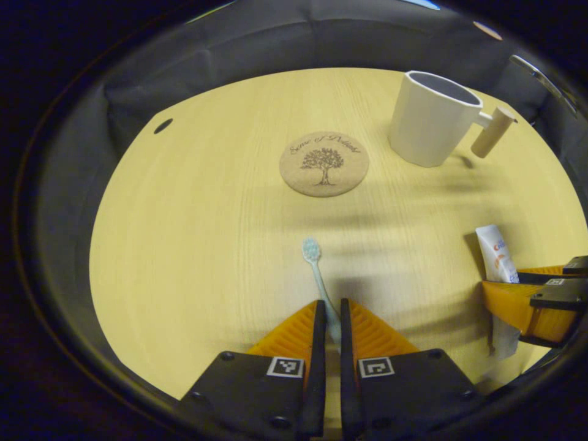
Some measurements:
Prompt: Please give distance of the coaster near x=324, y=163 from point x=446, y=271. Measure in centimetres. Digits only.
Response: 17.0

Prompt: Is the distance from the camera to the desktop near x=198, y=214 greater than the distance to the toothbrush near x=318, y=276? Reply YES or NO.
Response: YES

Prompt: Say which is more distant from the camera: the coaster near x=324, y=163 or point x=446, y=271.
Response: coaster near x=324, y=163

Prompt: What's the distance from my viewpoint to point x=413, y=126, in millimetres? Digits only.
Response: 140

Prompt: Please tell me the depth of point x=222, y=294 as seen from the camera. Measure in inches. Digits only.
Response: 6.6

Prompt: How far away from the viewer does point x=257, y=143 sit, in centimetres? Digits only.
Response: 22.5

